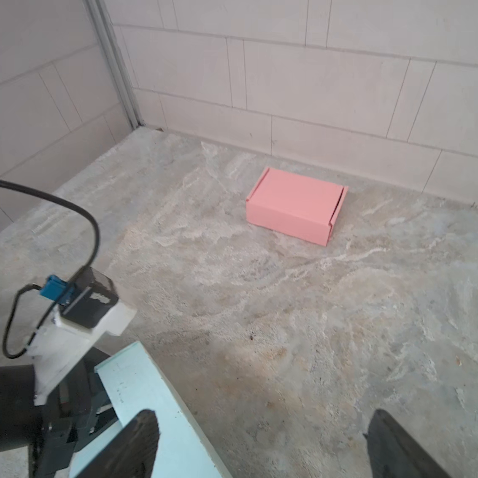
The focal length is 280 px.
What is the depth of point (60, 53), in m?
0.60
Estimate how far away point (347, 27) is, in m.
0.46
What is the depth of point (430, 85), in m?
0.46
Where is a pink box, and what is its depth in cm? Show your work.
Position in the image: (292, 203)
Opposite edges: (252, 190), (336, 216)
Size in pixels = sqrt((336 - 252)^2 + (216 - 190)^2) = 88 px
Real size: about 15.4 cm
Distance = focal length * real size / size in pixels = 280 * 15.4 / 88 = 49.0 cm
